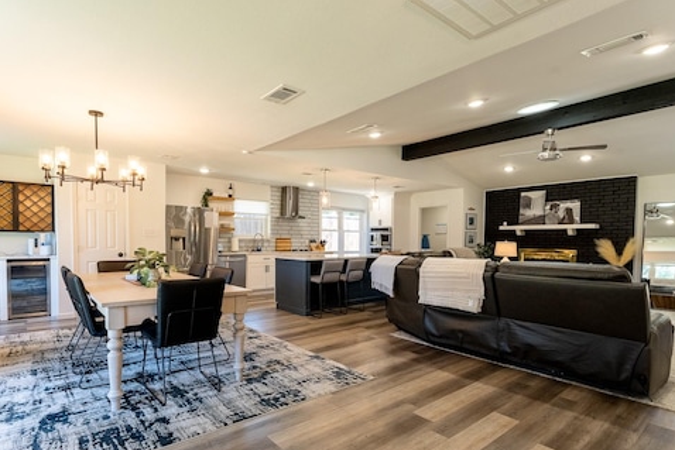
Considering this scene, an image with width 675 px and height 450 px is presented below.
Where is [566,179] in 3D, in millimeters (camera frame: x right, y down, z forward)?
(4867, -918, 7914)

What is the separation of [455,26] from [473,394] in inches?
102

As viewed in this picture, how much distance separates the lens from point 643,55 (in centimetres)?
328

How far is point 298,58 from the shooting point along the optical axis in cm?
261

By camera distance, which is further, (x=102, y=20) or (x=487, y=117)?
(x=487, y=117)

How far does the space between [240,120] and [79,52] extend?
5.15 feet

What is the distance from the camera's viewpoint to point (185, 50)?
2.48 m

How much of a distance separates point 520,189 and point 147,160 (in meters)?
7.81

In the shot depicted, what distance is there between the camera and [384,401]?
2642 millimetres

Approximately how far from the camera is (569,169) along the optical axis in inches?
292

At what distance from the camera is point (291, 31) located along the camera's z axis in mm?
2286

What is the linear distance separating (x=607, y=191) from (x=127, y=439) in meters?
8.76

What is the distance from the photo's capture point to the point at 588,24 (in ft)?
8.56

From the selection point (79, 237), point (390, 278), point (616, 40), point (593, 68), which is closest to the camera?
point (616, 40)

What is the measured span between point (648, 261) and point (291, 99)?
740 centimetres

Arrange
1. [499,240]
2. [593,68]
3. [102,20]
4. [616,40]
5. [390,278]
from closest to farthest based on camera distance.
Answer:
[102,20]
[616,40]
[593,68]
[390,278]
[499,240]

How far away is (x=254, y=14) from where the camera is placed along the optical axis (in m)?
2.11

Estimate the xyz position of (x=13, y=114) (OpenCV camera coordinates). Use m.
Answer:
(-3.13, -1.04, 3.57)

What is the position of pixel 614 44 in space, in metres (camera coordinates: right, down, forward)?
(2.14, -1.38, 2.97)

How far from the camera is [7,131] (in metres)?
4.13

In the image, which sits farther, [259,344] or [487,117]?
[487,117]

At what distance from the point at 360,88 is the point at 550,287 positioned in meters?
2.31

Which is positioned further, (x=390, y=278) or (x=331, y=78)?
(x=390, y=278)
